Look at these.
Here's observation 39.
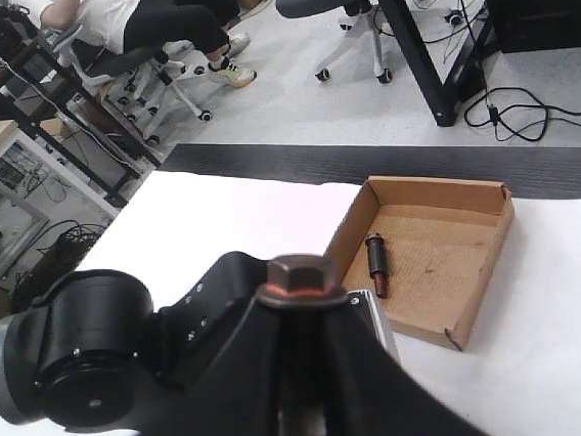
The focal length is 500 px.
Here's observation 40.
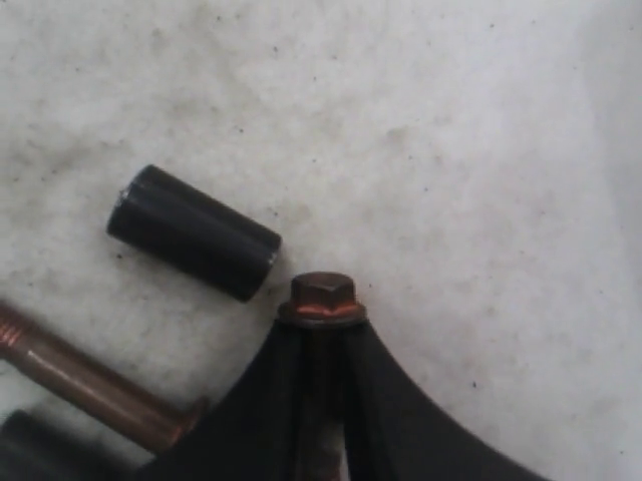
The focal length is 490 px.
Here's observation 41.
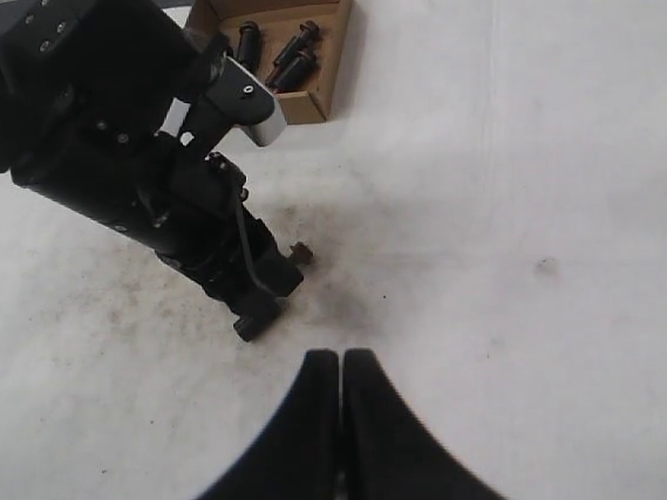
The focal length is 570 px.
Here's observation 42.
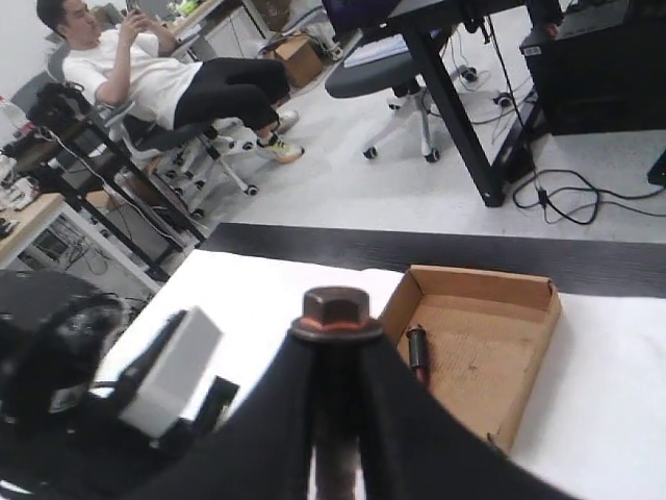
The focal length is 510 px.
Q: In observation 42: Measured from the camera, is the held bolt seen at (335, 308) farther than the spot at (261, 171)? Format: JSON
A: {"result": false}
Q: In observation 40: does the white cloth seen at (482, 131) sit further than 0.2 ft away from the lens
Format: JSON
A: {"result": true}
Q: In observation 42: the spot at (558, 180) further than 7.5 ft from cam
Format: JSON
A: {"result": false}
